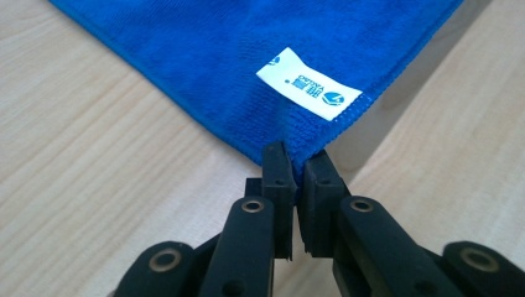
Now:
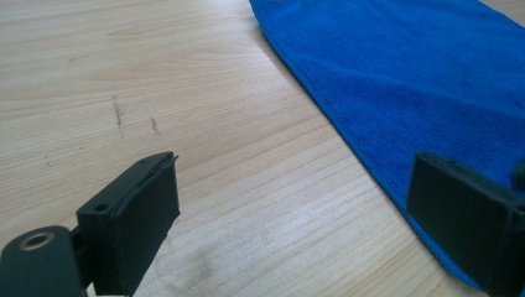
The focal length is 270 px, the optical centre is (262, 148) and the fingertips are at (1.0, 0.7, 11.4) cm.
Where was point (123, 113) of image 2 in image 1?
out of view
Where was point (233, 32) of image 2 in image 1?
[9, 4]
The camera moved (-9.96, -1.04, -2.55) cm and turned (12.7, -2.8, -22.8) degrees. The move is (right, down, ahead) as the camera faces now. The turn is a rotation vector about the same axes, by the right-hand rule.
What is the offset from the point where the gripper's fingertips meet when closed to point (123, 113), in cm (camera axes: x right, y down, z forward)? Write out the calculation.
Same point in image 1: out of view, so can't triangulate
Estimated depth ≈ 18.5 cm
Right of the camera ≈ -9.7 cm
Down from the camera ≈ -2.5 cm
Offset = (right, down, depth) - fingertips = (-9.7, -2.5, 18.5) - (1.0, 0.7, 11.4) = (-10.7, -3.2, 7.1) cm
If I closed now, would that point be between the fingertips? no
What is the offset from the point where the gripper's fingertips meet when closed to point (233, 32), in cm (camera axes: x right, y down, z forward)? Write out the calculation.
Same point in image 1: (9, 4)
Lens distortion: small
Without the rotation = (9, 4) rotated by (-12.7, 2.8, 22.8) degrees = (111, 7)
Shift in x = 111 - 233 = -122 px
Pixels from centre = 111 - 262 = -151 px
Depth = (focal length × move right - pixels from centre × move ahead) / shift = (270 × (-9.96) - (-151) × (-2.55)) / (-122) = (-2689.2 - 385.05) / (-122) = -3074.25 / (-122) = 25.2 cm
Right of the camera = (x - centre x) × depth / focal length = (233 - 262) × 25.2 / 270 = -2.7 cm
Down from the camera = (y - centre y) × depth / focal length = (32 - 148) × 25.2 / 270 = -10.8 cm
Offset = (right, down, depth) - fingertips = (-2.7, -10.8, 25.2) - (1.0, 0.7, 11.4) = (-3.7, -11.5, 13.8) cm
If I closed now, would that point be between the fingertips? no
